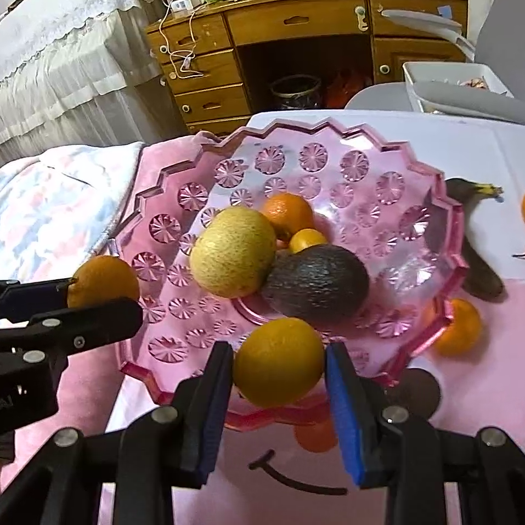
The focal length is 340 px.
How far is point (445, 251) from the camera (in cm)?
20.0
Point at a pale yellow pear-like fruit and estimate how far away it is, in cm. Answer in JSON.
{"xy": [232, 252], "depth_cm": 24.0}
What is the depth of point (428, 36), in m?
0.855
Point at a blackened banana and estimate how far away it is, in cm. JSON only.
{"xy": [477, 264], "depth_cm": 23.4}
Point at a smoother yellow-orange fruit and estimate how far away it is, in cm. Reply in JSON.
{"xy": [279, 362], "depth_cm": 11.4}
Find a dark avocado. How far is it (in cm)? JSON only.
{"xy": [316, 287], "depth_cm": 21.5}
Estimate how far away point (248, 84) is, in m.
1.215
